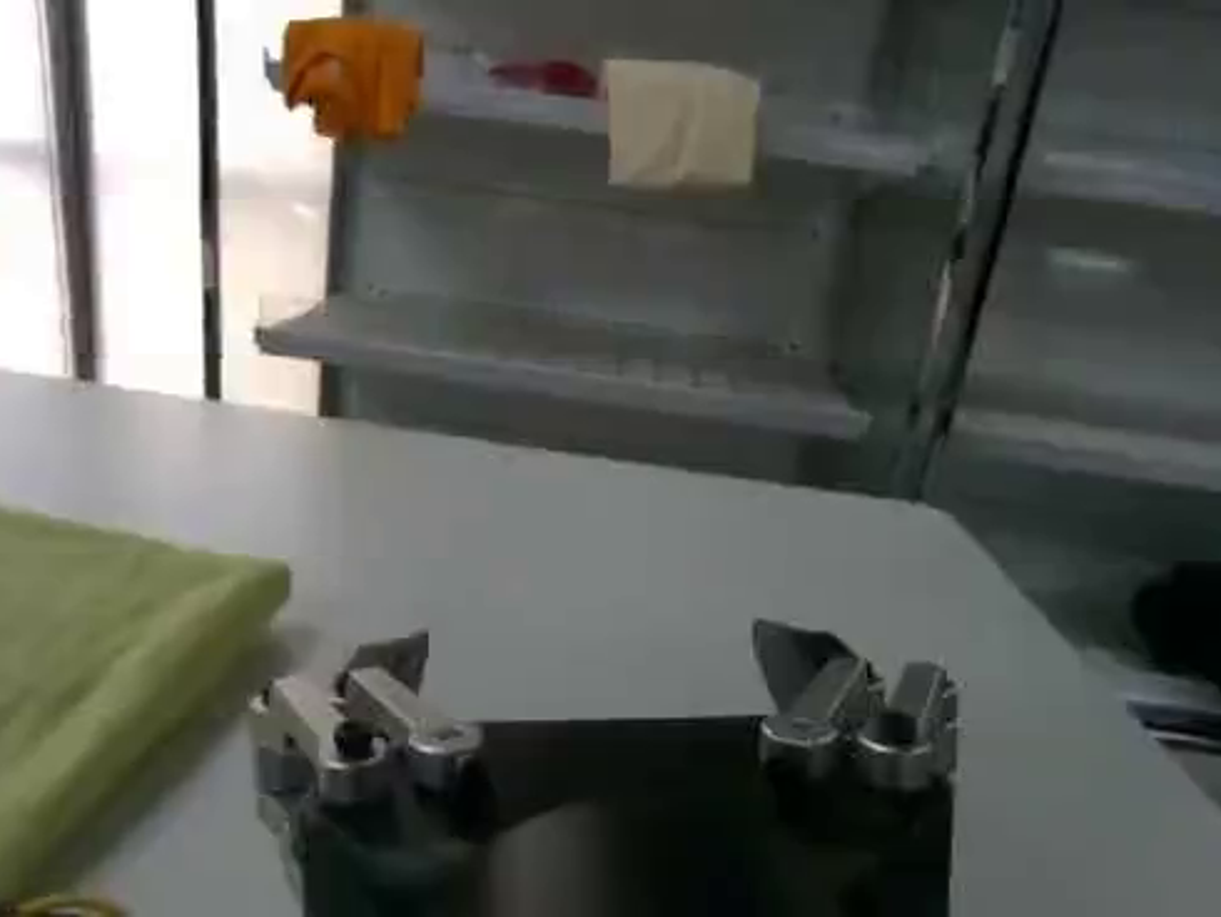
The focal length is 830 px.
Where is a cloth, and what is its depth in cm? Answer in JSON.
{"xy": [681, 105], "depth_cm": 107.0}
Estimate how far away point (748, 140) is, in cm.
107.6
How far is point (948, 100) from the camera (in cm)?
108.6
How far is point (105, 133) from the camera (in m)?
1.744
